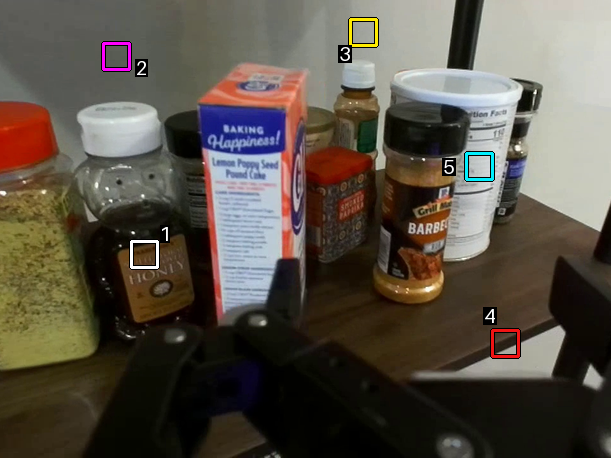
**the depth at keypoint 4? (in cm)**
about 31.2 cm

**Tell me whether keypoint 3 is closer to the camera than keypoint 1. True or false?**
false

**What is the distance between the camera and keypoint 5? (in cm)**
about 34.7 cm

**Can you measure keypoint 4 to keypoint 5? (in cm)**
about 13.2 cm

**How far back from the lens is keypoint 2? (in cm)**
about 51.1 cm

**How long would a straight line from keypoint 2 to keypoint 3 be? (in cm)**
about 29.9 cm

